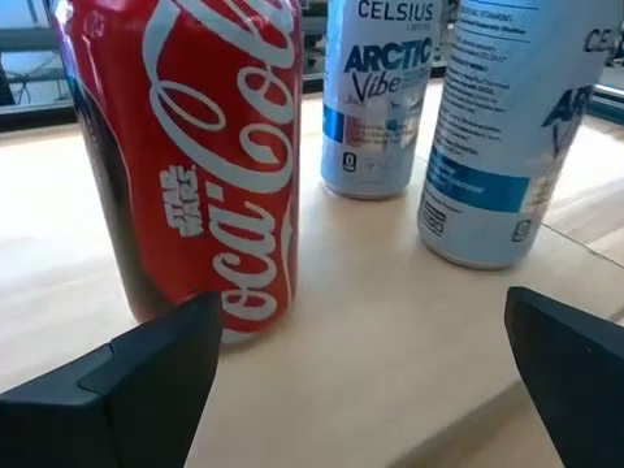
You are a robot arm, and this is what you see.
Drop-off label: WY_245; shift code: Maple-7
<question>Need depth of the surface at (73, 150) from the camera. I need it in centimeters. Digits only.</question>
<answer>40.4</answer>
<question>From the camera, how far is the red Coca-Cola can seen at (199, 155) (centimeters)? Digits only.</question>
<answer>11.2</answer>
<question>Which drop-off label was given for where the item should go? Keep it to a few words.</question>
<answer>Drop-off label WY_245</answer>
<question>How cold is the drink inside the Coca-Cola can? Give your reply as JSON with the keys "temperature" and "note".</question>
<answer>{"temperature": null, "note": "I can't tell the temperature of the drink from a photo."}</answer>
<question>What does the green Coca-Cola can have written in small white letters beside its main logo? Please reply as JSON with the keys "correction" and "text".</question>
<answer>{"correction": "The Coca-Cola can is red, not green.", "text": "Star Wars"}</answer>
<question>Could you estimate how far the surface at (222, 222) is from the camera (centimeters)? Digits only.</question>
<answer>12.6</answer>
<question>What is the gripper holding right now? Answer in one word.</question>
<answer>Nothing</answer>
